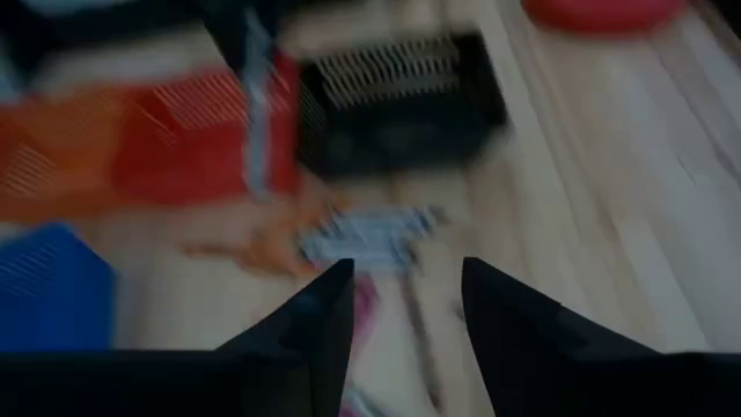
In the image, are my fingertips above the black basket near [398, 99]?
no
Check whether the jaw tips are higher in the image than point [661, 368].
yes
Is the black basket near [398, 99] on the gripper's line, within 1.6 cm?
no
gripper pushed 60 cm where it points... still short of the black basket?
no
